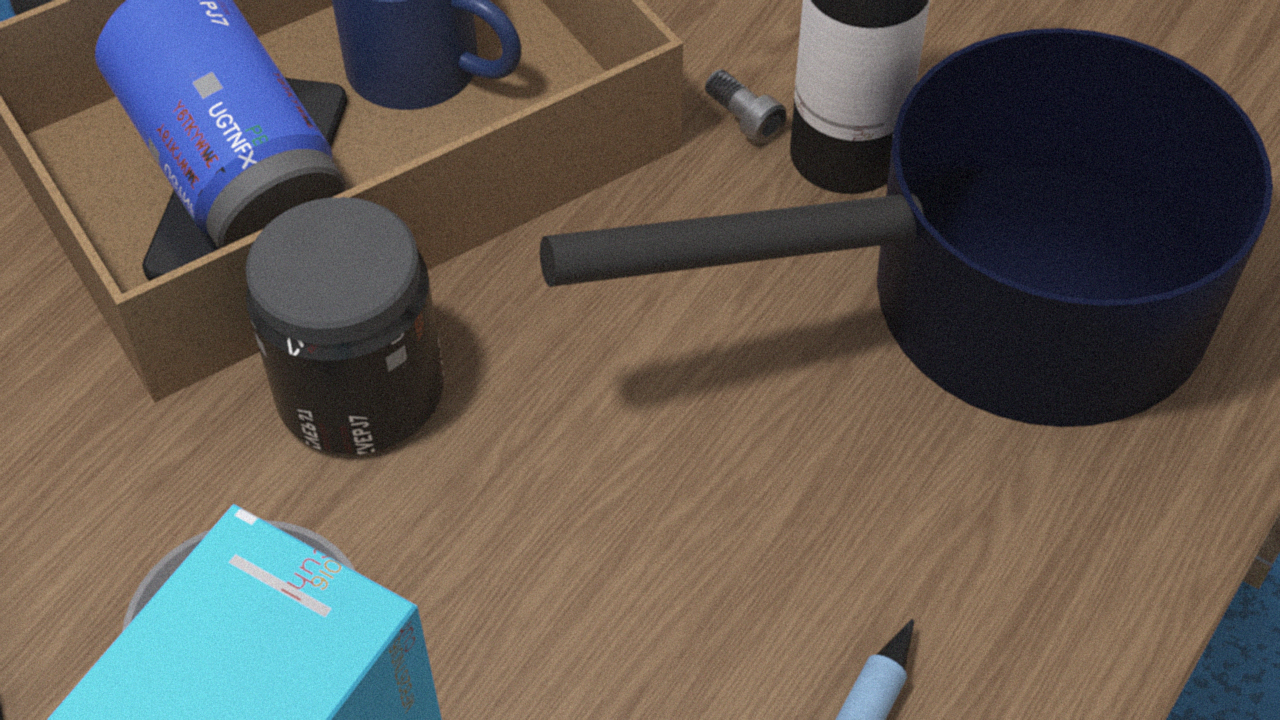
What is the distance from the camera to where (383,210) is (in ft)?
2.597

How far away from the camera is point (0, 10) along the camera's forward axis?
1.970 m

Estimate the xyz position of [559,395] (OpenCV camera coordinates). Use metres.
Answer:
(-0.038, 0.017, 0.852)

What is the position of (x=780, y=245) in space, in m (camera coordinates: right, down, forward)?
(0.061, -0.049, 0.777)

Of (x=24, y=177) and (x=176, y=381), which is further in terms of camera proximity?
(x=24, y=177)

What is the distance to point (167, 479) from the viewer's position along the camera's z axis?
82.5 centimetres

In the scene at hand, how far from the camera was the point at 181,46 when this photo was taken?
0.854 meters

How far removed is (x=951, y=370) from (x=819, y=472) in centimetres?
7.9

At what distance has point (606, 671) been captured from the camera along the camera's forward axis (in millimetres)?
766

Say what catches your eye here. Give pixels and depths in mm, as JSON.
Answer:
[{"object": "bolt", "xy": [747, 107], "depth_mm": 939}]

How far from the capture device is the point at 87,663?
30.30 inches

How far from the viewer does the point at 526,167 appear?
886mm

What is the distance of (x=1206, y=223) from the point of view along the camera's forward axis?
87.9cm

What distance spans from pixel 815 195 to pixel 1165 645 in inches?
11.50

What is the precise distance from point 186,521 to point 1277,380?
1.687ft

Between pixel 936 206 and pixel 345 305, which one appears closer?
pixel 345 305

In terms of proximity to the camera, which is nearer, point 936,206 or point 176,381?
point 176,381

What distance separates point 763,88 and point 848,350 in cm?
18.1
